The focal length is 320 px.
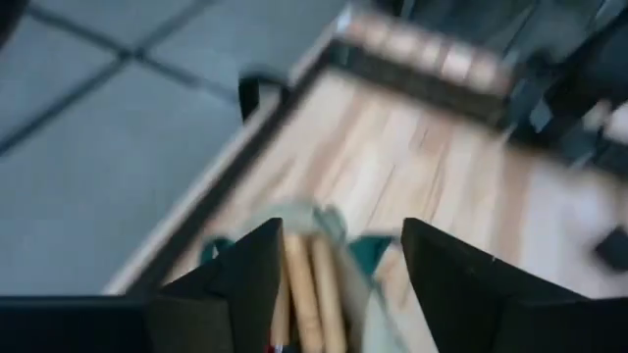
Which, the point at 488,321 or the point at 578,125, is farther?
the point at 578,125

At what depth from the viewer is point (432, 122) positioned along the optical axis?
482mm

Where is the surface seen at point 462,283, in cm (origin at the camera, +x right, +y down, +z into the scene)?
(3.3, 2.3, 7.1)

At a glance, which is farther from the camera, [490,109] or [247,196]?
[490,109]

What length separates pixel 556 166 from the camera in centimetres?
46.6

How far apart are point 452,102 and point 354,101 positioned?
157mm

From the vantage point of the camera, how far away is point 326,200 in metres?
0.387

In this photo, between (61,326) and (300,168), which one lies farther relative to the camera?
(300,168)

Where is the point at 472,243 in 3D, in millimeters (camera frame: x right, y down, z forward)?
(190, 77, 385)

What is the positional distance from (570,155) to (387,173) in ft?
0.914

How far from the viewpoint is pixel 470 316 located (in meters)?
0.068

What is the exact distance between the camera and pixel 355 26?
0.565 meters

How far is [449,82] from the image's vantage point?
0.506 m

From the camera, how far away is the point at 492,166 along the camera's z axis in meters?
0.450

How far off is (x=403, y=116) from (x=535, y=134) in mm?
192

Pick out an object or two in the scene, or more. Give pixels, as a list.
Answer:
- wooden trowel handles (301, 293)

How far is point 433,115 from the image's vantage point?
49.0 cm

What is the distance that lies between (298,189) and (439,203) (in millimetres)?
180
